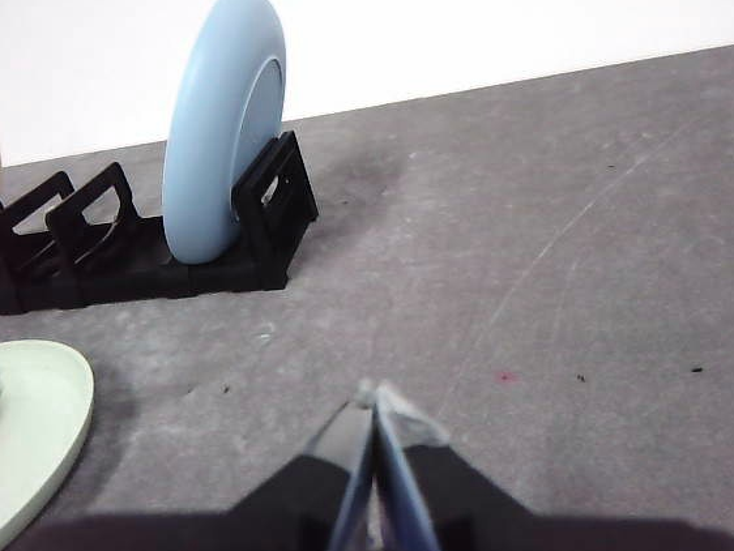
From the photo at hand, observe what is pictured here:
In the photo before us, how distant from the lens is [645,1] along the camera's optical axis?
64.7 cm

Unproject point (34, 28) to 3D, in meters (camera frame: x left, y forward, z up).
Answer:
(0.421, 0.761, 0.314)

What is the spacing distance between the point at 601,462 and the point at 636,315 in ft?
0.338

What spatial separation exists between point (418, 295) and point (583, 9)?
466 millimetres

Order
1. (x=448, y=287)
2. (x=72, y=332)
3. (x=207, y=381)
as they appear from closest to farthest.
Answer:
(x=207, y=381)
(x=448, y=287)
(x=72, y=332)

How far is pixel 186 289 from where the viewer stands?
439 millimetres

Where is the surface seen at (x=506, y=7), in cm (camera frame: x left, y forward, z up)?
(-15.7, 67.2, 30.3)

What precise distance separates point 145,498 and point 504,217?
30.2cm

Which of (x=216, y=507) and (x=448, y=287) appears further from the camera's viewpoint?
(x=448, y=287)

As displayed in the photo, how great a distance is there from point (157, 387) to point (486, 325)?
20.1cm

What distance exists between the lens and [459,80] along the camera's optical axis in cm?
72.1

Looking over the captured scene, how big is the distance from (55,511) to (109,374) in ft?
0.340

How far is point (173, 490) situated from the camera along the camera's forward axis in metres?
0.287

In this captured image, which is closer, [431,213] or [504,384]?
[504,384]

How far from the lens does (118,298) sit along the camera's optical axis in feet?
1.499

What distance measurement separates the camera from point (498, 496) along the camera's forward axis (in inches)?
3.35

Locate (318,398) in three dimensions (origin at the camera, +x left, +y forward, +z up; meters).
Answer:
(0.027, 0.318, -0.067)

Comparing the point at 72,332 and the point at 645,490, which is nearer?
the point at 645,490

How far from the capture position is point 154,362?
381 millimetres

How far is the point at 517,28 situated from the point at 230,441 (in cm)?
58.0

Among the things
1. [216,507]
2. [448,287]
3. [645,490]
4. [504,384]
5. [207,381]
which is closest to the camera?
[645,490]

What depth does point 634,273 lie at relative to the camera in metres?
0.348

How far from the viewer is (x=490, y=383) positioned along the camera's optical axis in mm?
300
